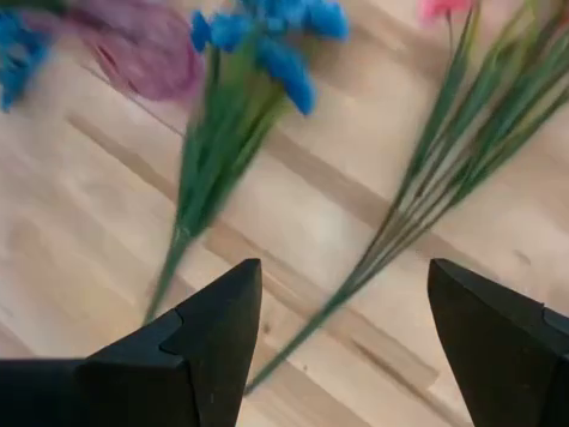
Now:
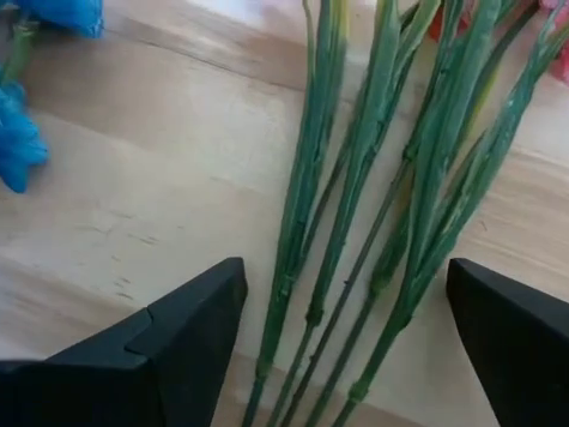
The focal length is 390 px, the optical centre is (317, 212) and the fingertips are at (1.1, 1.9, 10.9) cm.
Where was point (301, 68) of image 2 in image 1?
[442, 65]
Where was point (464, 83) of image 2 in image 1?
[518, 104]
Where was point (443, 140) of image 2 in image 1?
[498, 133]
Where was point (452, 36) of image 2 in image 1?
[529, 68]
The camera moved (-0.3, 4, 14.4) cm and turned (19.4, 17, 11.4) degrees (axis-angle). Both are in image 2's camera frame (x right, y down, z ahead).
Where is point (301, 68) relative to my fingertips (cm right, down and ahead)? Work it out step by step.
Match in image 1: (442, 65)
Lens distortion: small
Without the rotation = (442, 65) rotated by (-19.4, -17, -11.4) degrees = (302, 198)
Shift in y = 198 - 68 = 130 px
Pixels from centre = 198 - 212 = -14 px
Depth = (focal length * move down - pixels from centre * move ahead) / shift = (390 * 4 - (-14) * 14.4) / 130 = (1560 - (-201.6)) / 130 = 1761.6 / 130 = 13.6 cm
Right of the camera = (x - centre x) * depth / focal length = (301 - 317) * 13.6 / 390 = -0.6 cm
Down from the camera = (y - centre y) * depth / focal length = (68 - 212) * 13.6 / 390 = -5.0 cm
Offset = (right, down, depth) - fingertips = (-0.6, -5.0, 13.6) - (1.1, 1.9, 10.9) = (-1.7, -6.9, 2.7) cm
Between the fingers? no
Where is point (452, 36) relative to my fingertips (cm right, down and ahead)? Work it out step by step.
Match in image 1: (529, 68)
Lens distortion: small
Without the rotation = (529, 68) rotated by (-19.4, -17, -11.4) degrees = (373, 191)
Shift in y = 191 - 36 = 155 px
Pixels from centre = 191 - 212 = -21 px
Depth = (focal length * move down - pixels from centre * move ahead) / shift = (390 * 4 - (-21) * 14.4) / 155 = (1560 - (-302.4)) / 155 = 1862.4 / 155 = 12.0 cm
Right of the camera = (x - centre x) * depth / focal length = (452 - 317) * 12.0 / 390 = 4.2 cm
Down from the camera = (y - centre y) * depth / focal length = (36 - 212) * 12.0 / 390 = -5.4 cm
Offset = (right, down, depth) - fingertips = (4.2, -5.4, 12.0) - (1.1, 1.9, 10.9) = (3.1, -7.3, 1.1) cm
Between the fingers? no
